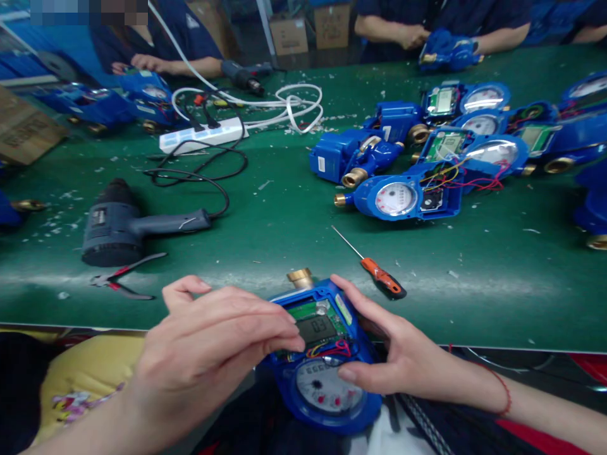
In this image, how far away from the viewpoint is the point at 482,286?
0.268 meters

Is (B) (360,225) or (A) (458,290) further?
(B) (360,225)

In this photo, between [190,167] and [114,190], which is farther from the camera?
[190,167]

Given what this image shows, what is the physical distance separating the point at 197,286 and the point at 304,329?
9.6 centimetres

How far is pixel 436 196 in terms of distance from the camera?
11.95 inches

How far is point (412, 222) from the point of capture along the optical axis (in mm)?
344

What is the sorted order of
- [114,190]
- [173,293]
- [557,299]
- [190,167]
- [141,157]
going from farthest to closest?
1. [141,157]
2. [190,167]
3. [114,190]
4. [557,299]
5. [173,293]

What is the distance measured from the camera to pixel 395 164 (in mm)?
443

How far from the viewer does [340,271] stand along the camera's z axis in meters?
0.311

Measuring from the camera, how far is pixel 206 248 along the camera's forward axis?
1.231 feet

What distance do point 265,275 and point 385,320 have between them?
0.674 ft

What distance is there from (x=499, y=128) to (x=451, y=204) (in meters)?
0.229

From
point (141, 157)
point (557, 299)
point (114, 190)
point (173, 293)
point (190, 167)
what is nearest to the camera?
point (173, 293)

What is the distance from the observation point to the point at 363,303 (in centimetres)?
18.1

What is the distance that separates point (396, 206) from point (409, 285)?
0.157 m

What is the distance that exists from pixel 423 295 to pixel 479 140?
0.327 metres

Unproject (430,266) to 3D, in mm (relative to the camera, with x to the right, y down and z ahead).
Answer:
(194, 79, 293)

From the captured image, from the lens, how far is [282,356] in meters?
0.164

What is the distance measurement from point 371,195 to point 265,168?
0.310 m

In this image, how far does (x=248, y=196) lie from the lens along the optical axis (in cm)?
44.2

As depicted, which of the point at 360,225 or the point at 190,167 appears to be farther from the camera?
the point at 190,167

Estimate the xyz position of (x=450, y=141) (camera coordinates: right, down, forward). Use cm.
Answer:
(23.8, -18.6, 31.6)

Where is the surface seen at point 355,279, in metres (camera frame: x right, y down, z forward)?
(0.080, 0.105, 0.301)
